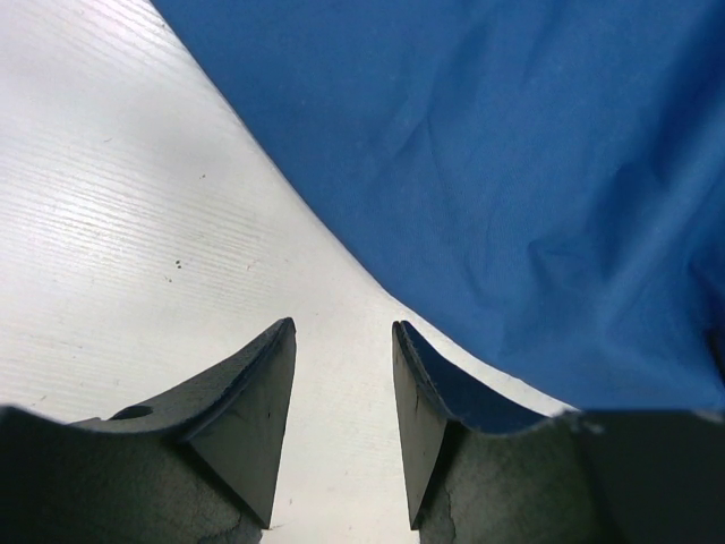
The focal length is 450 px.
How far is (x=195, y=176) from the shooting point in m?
0.23

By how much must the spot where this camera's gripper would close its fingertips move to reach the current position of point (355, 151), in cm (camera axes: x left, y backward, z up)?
(-0.2, -9.4, 8.6)

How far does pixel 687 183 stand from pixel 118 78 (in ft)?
1.06

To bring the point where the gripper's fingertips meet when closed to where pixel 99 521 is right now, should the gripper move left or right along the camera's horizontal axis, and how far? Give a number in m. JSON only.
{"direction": "left", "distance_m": 0.022}

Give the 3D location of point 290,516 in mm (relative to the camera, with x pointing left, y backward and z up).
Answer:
(56, -354, -191)

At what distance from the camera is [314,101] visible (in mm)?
230

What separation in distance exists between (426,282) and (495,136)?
9.5 centimetres

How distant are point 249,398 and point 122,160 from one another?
0.18 m

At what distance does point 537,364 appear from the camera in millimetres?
319

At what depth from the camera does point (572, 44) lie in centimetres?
24.9

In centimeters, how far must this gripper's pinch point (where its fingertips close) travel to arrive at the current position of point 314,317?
14.3

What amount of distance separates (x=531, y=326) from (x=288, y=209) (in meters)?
0.18

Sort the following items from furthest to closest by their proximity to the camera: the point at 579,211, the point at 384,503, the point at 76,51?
the point at 384,503 > the point at 579,211 > the point at 76,51

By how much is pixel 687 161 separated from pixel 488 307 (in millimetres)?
150

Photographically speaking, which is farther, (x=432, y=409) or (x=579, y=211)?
(x=579, y=211)

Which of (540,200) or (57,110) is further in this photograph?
(540,200)

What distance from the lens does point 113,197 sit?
0.22 m

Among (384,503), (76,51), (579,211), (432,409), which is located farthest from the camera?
(384,503)

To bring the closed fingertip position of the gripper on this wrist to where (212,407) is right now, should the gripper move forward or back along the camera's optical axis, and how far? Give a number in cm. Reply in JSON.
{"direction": "back", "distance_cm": 7.3}

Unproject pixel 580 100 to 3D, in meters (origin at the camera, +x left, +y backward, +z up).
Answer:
(-0.129, -0.259, 0.104)

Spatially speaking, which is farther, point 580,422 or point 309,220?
point 309,220

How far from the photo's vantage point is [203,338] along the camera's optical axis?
26.9 centimetres

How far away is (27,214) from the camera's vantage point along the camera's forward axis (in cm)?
21.3

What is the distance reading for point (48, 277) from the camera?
227mm

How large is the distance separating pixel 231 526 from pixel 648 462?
0.235ft

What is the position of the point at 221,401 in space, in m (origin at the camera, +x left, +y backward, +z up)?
(0.025, -0.080, -0.022)

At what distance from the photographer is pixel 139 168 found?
0.728 ft
